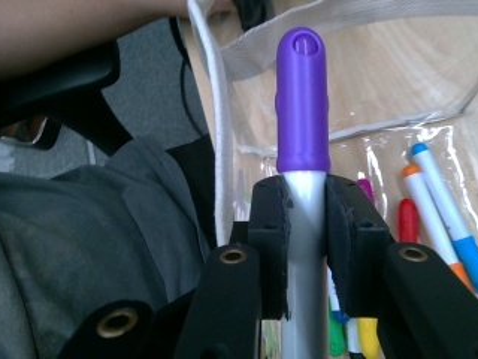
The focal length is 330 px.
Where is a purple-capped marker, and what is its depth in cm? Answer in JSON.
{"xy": [303, 96], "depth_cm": 11.4}
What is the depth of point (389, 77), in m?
0.325
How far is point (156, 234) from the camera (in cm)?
33.7
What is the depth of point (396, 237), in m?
0.284
